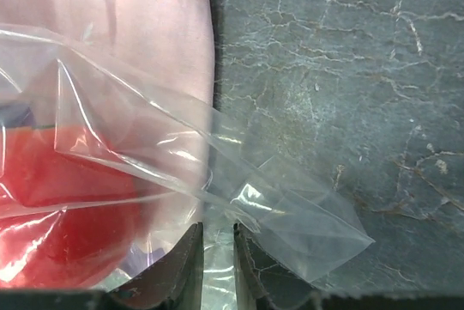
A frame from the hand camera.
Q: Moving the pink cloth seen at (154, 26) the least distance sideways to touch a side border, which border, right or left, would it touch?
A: left
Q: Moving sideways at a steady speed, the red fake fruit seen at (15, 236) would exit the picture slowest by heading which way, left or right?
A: right
